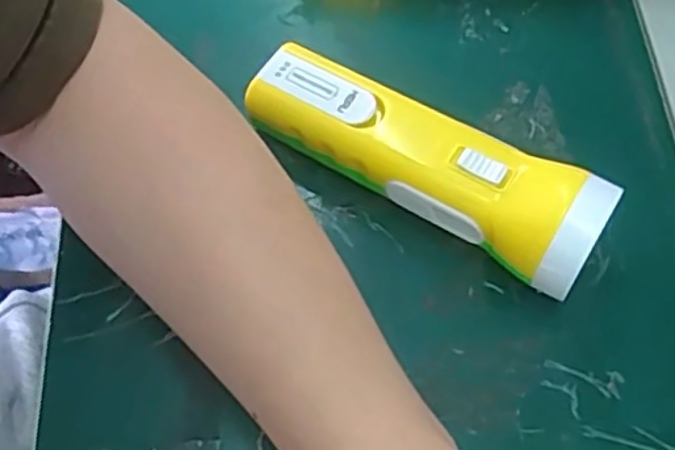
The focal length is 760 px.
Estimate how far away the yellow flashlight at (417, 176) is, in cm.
33.6
